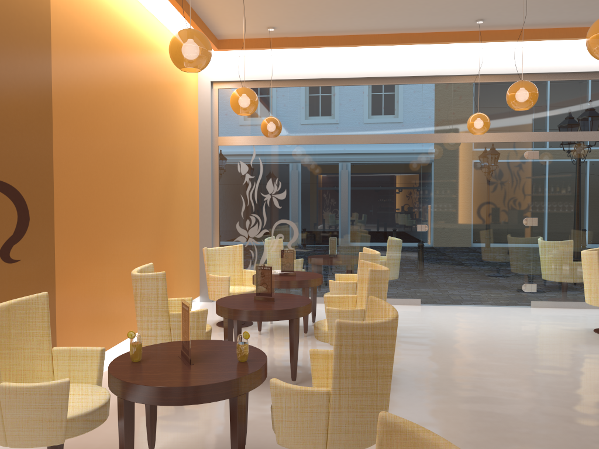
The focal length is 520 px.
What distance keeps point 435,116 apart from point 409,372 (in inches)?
175

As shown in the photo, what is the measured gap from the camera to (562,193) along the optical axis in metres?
7.74

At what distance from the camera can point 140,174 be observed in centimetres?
596

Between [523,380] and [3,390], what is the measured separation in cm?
404

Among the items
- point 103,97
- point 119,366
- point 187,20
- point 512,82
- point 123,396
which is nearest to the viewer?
point 123,396

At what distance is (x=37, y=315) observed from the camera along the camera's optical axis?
3.14 metres

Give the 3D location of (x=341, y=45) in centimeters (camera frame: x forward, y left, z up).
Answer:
(748, -61, 259)

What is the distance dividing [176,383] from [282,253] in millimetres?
3923

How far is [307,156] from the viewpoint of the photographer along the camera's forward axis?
8.13 meters

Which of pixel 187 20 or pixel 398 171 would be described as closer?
pixel 187 20

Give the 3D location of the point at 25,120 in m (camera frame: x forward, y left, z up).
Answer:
(3.88, 2.05, 0.78)

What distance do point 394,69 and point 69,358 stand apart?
20.7 feet

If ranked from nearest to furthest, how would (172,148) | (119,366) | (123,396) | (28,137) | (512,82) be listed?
(123,396) < (119,366) < (28,137) < (172,148) < (512,82)

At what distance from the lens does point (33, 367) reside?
309 centimetres

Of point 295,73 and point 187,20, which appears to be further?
point 295,73

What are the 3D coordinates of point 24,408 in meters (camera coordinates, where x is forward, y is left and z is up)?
(2.54, 1.34, -0.90)

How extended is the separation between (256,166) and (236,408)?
5892mm

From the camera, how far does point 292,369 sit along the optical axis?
14.6ft

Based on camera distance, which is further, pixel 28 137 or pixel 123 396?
pixel 28 137

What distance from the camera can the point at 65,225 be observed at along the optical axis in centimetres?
442

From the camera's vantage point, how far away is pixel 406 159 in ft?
26.1

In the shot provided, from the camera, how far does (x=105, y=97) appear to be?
5.12 m

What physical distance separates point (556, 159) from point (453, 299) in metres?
2.60
